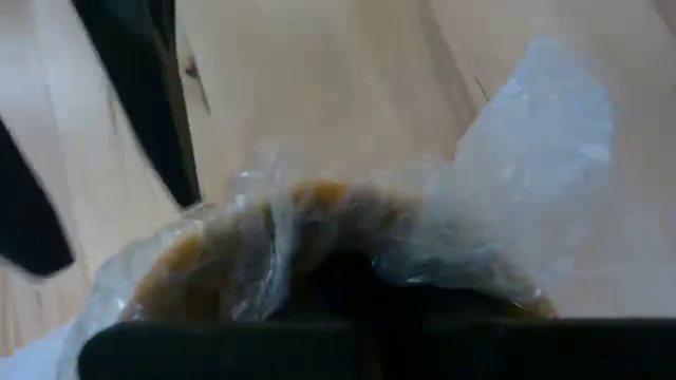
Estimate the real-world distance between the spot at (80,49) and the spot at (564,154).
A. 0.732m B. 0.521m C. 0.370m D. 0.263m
D
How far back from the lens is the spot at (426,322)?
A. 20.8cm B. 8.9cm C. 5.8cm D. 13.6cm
C
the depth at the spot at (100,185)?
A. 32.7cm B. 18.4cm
B
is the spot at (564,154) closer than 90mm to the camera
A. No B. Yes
A
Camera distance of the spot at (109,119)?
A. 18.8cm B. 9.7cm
A
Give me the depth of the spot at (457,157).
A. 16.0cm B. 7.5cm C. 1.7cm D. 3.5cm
A
